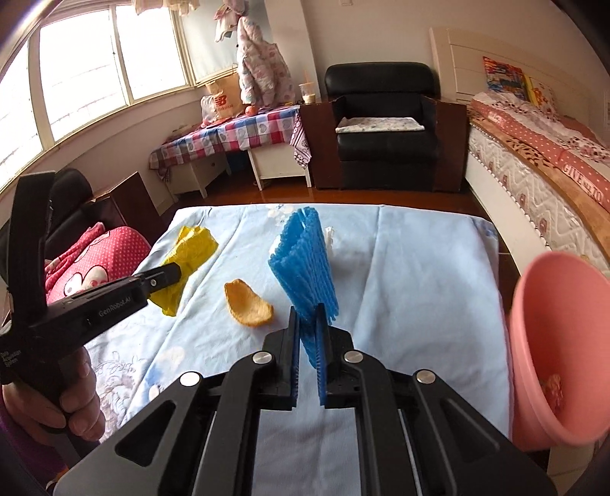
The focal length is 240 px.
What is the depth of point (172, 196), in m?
1.824
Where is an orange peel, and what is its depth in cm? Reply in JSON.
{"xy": [248, 303], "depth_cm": 23.7}
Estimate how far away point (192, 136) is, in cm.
139.0
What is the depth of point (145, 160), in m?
1.476
